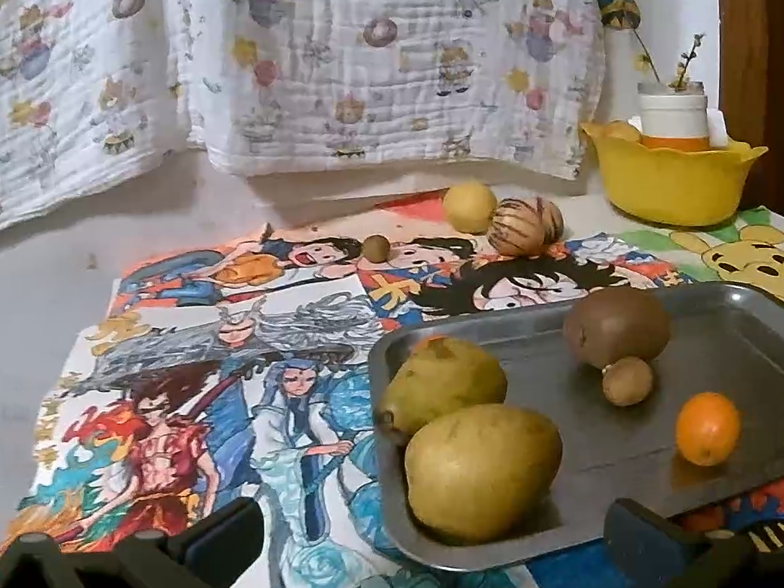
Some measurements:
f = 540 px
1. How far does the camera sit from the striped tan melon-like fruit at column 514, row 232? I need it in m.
0.465 m
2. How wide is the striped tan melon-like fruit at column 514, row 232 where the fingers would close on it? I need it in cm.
5.1 cm
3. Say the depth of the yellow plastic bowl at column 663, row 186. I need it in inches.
19.8 in
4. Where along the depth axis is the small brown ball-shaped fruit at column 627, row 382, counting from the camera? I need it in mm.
274 mm
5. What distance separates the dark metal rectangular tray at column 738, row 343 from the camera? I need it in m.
0.325 m
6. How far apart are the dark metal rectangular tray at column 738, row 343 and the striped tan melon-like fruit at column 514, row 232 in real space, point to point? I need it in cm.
22.3 cm
